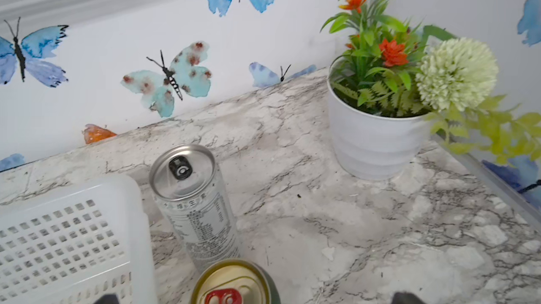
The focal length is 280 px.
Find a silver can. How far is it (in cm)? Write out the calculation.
Location: (186, 182)
Edges: (166, 218), (226, 193)
Apparent size = √((226 - 166)² + (218 - 193)²) = 65 px
Actual size ≈ 5.0 cm
Distance from the camera = focal length × actual size / apparent size = 280 × 5.0 / 65 = 21.5 cm
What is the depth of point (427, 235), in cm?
31.3
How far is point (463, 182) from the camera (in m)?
0.351
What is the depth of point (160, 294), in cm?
30.6
